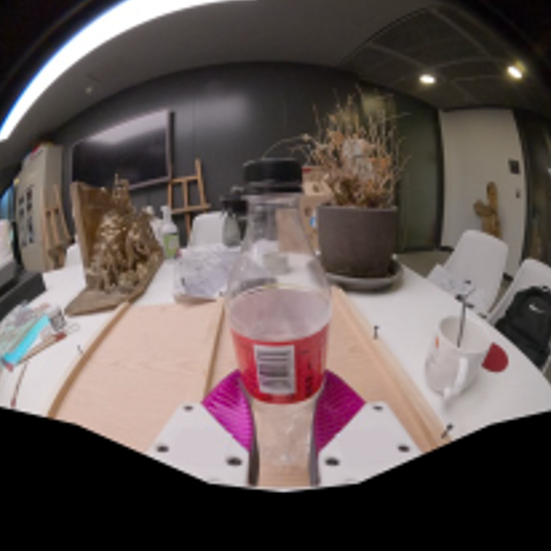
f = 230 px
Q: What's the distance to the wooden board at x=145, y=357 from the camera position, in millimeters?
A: 345 mm
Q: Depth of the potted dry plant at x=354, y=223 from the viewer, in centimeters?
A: 49.9 cm
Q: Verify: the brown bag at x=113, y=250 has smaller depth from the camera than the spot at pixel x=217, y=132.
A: yes
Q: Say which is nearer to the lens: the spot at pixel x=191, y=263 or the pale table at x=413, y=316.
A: the pale table at x=413, y=316
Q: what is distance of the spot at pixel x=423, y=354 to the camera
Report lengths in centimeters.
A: 31.1 cm
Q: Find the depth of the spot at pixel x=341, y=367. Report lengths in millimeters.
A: 312 mm
